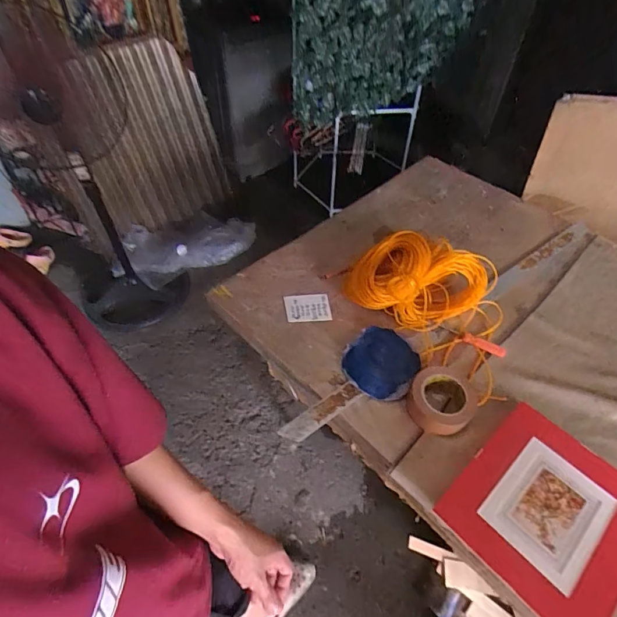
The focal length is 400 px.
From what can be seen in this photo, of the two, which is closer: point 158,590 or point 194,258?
point 158,590

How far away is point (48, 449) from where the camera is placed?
24.2cm

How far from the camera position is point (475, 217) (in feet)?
3.695

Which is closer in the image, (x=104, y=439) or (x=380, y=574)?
(x=104, y=439)

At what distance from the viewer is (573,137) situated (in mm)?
1207

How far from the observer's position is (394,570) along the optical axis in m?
1.205

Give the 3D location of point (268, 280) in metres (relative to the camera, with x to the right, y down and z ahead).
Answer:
(-0.098, -0.067, 0.958)

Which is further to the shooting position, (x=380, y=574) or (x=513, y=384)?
(x=380, y=574)

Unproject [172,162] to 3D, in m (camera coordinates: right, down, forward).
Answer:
(-0.736, -0.789, 2.130)

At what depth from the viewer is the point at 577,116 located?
1.175m

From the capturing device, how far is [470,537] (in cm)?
60.8

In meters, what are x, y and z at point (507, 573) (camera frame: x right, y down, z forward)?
(0.291, 0.388, 0.578)

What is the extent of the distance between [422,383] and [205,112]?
207.6 cm

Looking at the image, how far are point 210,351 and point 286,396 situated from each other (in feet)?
1.356

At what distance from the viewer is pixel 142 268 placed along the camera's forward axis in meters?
1.915

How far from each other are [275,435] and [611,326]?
108.9cm

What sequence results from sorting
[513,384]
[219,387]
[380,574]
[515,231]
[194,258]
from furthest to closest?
[194,258]
[219,387]
[380,574]
[515,231]
[513,384]

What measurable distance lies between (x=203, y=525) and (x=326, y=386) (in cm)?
35.1

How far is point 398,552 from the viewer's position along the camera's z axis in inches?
48.37

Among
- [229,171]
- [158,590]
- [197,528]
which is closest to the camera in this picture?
[158,590]

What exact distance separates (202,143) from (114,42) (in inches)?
25.01

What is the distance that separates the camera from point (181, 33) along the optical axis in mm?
1828

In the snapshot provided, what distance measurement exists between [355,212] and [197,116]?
4.862 ft
